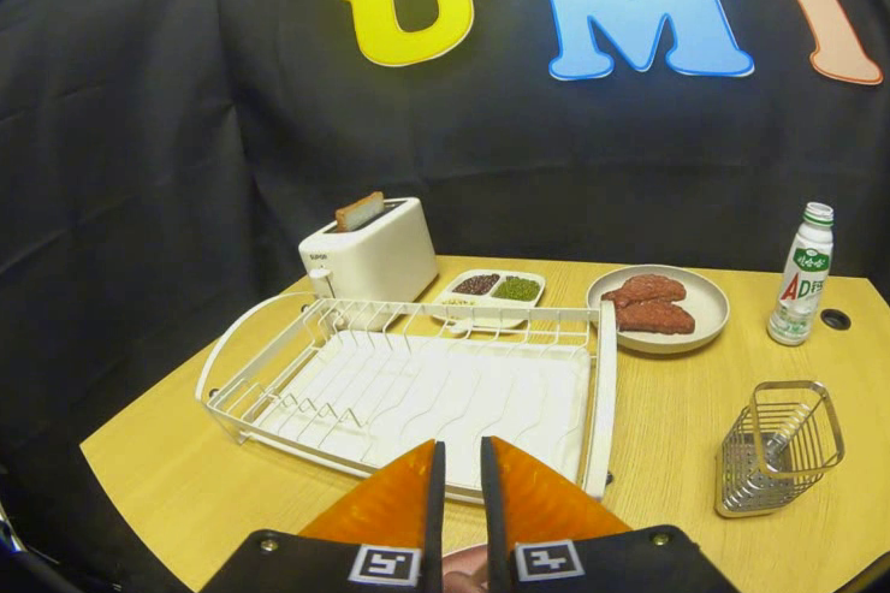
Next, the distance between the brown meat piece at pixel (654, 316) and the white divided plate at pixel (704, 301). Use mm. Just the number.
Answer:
106
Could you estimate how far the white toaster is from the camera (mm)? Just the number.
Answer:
585
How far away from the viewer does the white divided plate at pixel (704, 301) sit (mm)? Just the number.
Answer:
490
